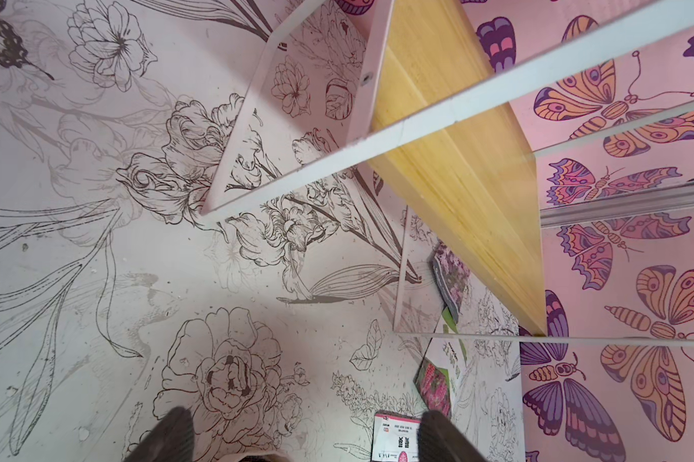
right of the claw: the white frame bar located at column 637, row 33? Return a boolean.
True
vertical offset, wrist-cam image, gripper line to the white frame bar located at column 637, row 33
Report lengths in cm.
9 up
What forward distance along the approach axis separates the fingertips from the white frame bar located at column 637, row 33? Report lengths in cm. Just the number.
4
